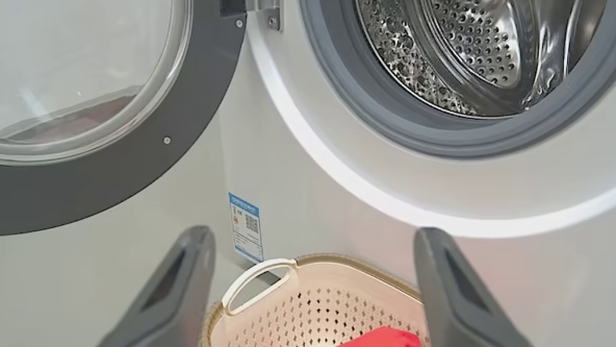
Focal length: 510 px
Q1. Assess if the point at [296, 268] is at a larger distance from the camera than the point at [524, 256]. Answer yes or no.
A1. yes

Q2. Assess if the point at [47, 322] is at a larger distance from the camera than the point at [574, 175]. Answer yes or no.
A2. yes

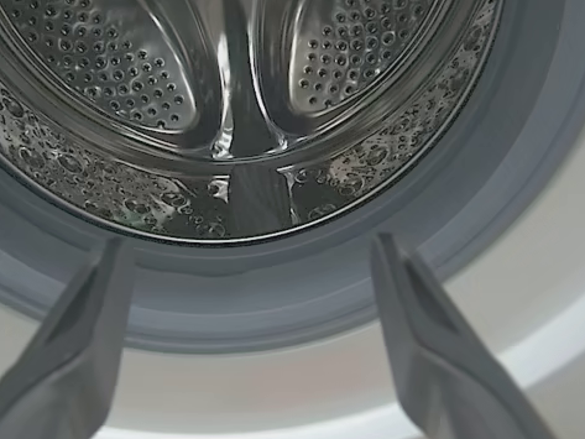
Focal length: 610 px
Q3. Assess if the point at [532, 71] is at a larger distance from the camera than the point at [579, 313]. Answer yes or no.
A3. no

